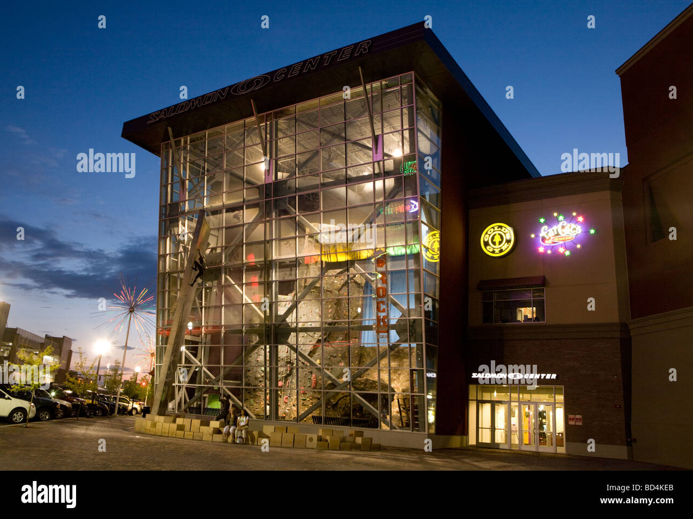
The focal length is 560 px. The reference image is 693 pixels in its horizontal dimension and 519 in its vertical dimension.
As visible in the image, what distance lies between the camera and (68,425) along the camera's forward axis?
2858 cm

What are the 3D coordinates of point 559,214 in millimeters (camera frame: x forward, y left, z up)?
(30608, -11566, 2441)

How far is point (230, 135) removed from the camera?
36.1 metres

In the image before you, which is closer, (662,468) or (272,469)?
(272,469)

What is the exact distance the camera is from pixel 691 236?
22964 millimetres

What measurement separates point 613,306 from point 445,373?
8.96m

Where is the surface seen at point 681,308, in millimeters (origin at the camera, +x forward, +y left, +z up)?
(23261, -13874, -2035)

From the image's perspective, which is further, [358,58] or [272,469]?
[358,58]

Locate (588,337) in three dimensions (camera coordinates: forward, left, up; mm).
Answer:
(28217, -12163, -3940)

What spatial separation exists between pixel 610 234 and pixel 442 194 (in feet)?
28.9

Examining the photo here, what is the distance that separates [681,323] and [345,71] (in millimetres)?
19943

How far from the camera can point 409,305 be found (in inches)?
1083

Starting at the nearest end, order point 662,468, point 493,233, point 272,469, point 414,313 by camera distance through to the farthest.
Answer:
1. point 272,469
2. point 662,468
3. point 414,313
4. point 493,233

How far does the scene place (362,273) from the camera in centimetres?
2908

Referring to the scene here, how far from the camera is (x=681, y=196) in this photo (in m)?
23.8

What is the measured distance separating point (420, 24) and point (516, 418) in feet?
68.0

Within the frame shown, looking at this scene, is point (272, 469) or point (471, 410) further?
point (471, 410)

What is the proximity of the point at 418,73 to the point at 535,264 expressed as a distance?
475 inches

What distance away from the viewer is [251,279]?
33.0 metres

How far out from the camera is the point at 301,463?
17.2m

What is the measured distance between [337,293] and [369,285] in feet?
6.71

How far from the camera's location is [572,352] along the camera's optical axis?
93.6ft

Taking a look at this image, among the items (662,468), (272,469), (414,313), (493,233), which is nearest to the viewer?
(272,469)
